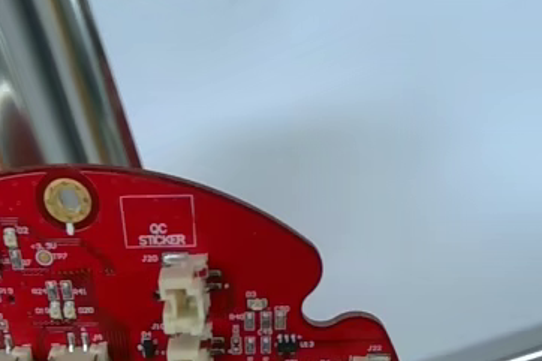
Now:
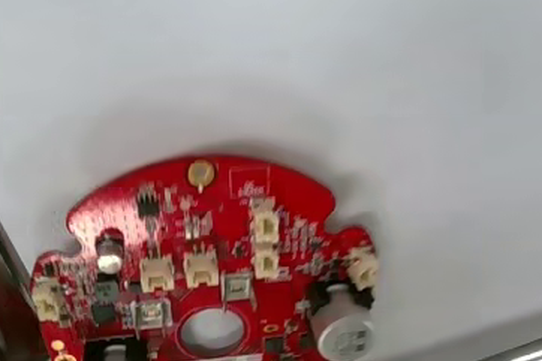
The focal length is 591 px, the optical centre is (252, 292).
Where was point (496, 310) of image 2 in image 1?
[526, 314]
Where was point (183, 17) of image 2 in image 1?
[326, 71]
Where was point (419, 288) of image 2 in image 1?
[471, 292]
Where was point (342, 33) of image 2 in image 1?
[438, 92]
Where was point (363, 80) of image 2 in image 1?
[449, 127]
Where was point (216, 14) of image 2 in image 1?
[350, 70]
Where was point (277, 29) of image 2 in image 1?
[393, 85]
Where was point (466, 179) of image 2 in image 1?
[515, 208]
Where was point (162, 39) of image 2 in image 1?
[308, 86]
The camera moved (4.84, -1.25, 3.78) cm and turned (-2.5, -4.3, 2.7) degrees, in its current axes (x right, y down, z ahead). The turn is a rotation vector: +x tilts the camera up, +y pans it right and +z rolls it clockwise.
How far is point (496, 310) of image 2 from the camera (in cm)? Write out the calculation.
Same point in image 1: (526, 314)
Lens distortion: small
With the camera's turn undone = (526, 314) rotated by (2.5, 4.3, -2.7) degrees = (582, 274)
Parallax in x = 582 - 496 = 86 px
Pixels from centre = 582 - 252 = 330 px
Depth = (focal length * move right - pixels from centre * move ahead) / parallax = (591 * 4.84 - 330 * 3.78) / 86 = (2860.44 - 1247.4) / 86 = 1613.04 / 86 = 18.8 cm
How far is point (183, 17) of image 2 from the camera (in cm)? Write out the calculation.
Same point in image 1: (326, 71)
Lens distortion: small
With the camera's turn undone = (326, 71) rotated by (2.5, 4.3, -2.7) degrees = (362, 34)
Parallax in x = 362 - 183 = 179 px
Pixels from centre = 362 - 252 = 110 px
Depth = (focal length * move right - pixels from centre * move ahead) / parallax = (591 * 4.84 - 110 * 3.78) / 179 = (2860.44 - 415.8) / 179 = 2444.64 / 179 = 13.7 cm
